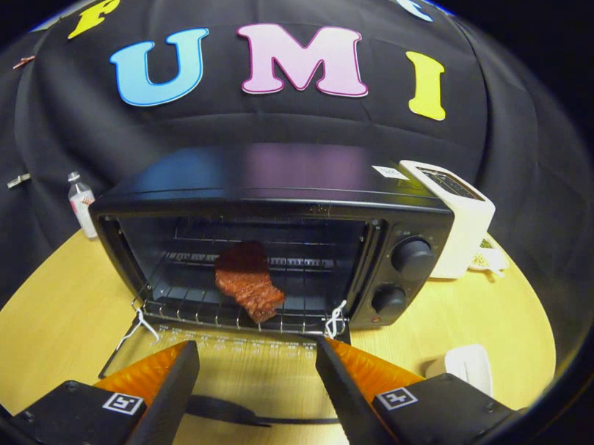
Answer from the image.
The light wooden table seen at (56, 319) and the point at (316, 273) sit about 431 millimetres from each other.
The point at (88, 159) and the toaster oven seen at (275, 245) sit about 702 millimetres from each other.
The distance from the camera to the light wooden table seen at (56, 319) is 204 millimetres.
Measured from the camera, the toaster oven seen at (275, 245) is 342 millimetres away.
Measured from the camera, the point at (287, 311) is 242 millimetres away.
